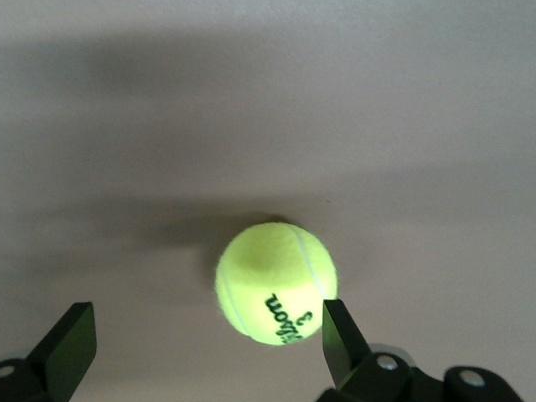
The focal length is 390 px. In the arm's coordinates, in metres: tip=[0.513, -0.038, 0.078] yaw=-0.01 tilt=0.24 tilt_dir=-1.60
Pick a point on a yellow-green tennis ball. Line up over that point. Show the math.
Yellow-green tennis ball: pixel (275, 270)
Spot straight below the gripper: (216, 216)
Offset right in the image ~ 0.032 m
Offset up in the image ~ -0.006 m
Image right, in the arm's axes = (cos(yaw), sin(yaw)) = (cos(-0.01), sin(-0.01)) = (1.000, -0.010)
Image up, in the arm's axes = (-sin(yaw), cos(yaw)) = (0.010, 1.000)
Move = offset right * image right + offset up * image up = 0.032 * (1.000, -0.010) + (-0.006) * (0.010, 1.000) = (0.032, -0.006) m
Target = tip + move = (0.513, -0.038) + (0.032, -0.006) = (0.545, -0.044) m
Length of the move = sqrt(0.032**2 + (-0.006)**2) = 0.033 m
Lined up to begin with (within 0.02 m)? 0.033 >= 0.02, so no
